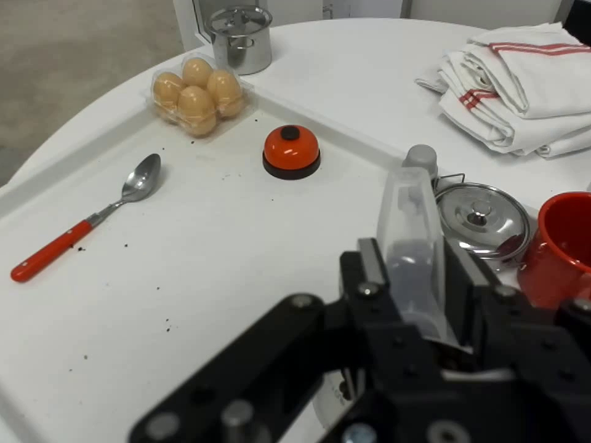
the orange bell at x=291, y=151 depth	51.1 cm
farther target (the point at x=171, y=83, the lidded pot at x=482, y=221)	the point at x=171, y=83
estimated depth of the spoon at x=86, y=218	51.2 cm
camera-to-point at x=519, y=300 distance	12.2 cm
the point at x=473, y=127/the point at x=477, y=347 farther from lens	the point at x=473, y=127
